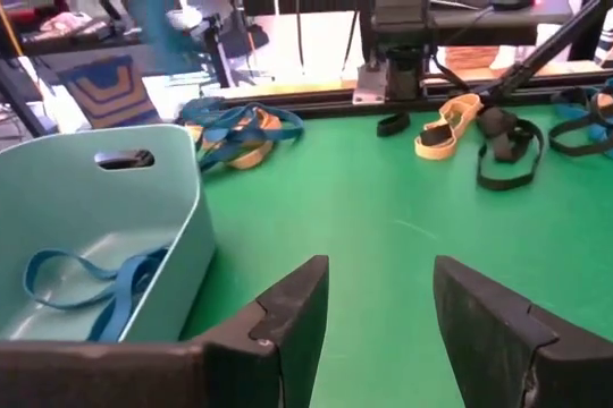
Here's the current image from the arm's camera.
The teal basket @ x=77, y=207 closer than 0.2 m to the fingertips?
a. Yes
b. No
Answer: b
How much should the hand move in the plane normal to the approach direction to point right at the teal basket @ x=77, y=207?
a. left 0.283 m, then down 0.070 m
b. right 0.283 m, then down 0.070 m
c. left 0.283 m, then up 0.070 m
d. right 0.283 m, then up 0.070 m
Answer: a
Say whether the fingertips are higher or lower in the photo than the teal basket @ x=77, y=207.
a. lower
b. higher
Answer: a
